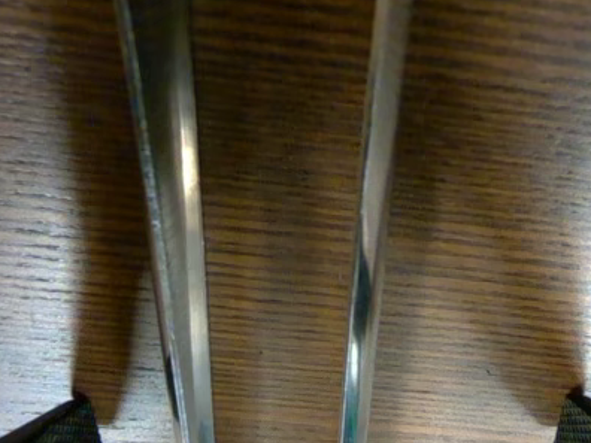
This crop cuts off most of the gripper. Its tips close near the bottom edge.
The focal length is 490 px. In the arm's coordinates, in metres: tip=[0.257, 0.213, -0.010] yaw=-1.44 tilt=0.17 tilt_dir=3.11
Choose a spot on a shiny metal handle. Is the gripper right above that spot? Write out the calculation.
Shiny metal handle: at (169, 149)
Going straight down, the gripper lands at: (326, 416)
Gap right in the picture ≈ -0.021 m
Gap up in the picture ≈ 0.056 m
Picture right, in the arm's axes = (cos(yaw), sin(yaw)) = (cos(-1.44), sin(-1.44)) = (0.130, -0.991)
Picture up, in the arm's axes = (-sin(yaw), cos(yaw)) = (0.991, 0.130)
Move = gap right · picture right + gap up · picture up = -0.021 · (0.130, -0.991) + 0.056 · (0.991, 0.130) = (0.053, 0.028) m
Goal = tip + move = (0.257, 0.213) + (0.053, 0.028) = (0.310, 0.241) m
Length of the move = √(0.053² + 0.028²) = 0.060 m
Lined up (within 0.02 m)? 0.060 ≥ 0.02, so no
